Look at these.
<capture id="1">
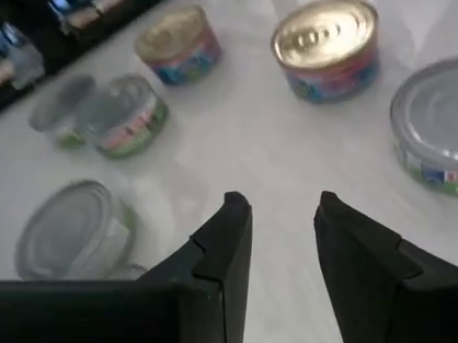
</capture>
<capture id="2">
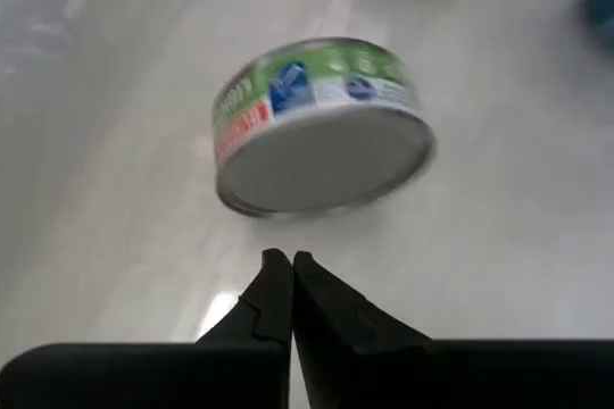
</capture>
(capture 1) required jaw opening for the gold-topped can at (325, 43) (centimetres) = 8
